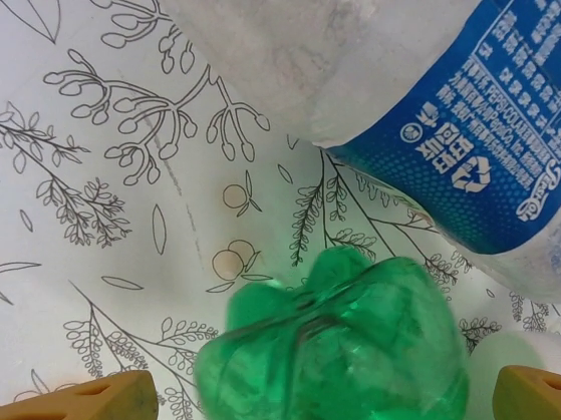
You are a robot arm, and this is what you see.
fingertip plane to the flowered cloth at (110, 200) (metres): 0.030
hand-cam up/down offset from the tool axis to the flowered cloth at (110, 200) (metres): up 0.036
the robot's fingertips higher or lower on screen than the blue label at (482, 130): lower
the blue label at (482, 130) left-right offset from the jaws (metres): right 0.026
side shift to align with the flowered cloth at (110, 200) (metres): left 0.058
